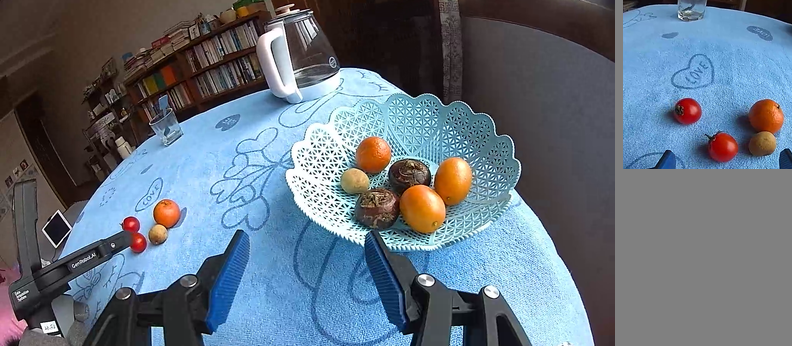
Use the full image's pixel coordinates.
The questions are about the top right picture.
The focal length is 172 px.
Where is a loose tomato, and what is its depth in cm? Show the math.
Location: (723, 147)
Edge pixels: (720, 131), (725, 162)
Size in pixels = sqrt((725 - 720)^2 + (162 - 131)^2) = 31 px
True size: about 2.9 cm
Depth = focal length * true size / size in pixels = 172 * 2.9 / 31 = 16.1 cm
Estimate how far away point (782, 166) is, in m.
0.11
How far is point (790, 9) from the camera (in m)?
1.54
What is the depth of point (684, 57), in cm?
25.7
